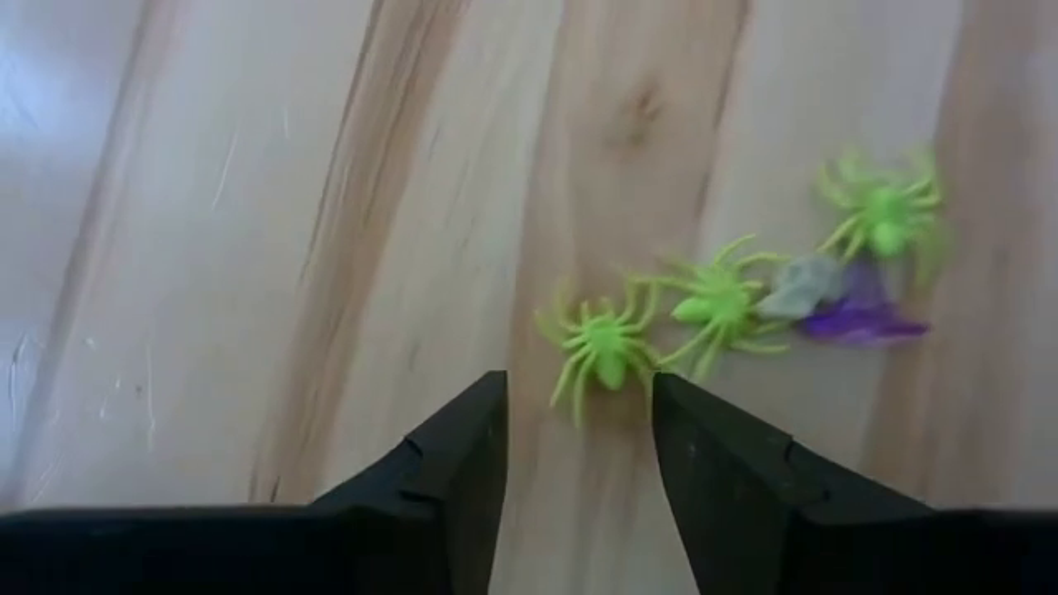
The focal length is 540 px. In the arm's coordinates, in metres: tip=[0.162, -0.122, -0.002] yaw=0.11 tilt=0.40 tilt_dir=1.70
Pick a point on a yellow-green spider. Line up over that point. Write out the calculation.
Yellow-green spider: at (602, 344)
Where the gripper would land: (580, 391)
Offset right in the image: about 0.004 m
Offset up in the image: about 0.011 m
Image right, in the arm's axes = (cos(yaw), sin(yaw)) = (cos(0.11), sin(0.11)) = (0.994, 0.110)
Image up, in the arm's axes = (-sin(yaw), cos(yaw)) = (-0.110, 0.994)
Move = offset right * image right + offset up * image up = 0.004 * (0.994, 0.110) + 0.011 * (-0.110, 0.994) = (0.003, 0.011) m
New position = tip + move = (0.162, -0.122) + (0.003, 0.011) = (0.165, -0.111) m
Length of the move = sqrt(0.003^2 + 0.011^2) = 0.011 m
Lined up to begin with (within 0.02 m)? 0.011 < 0.02, so yes
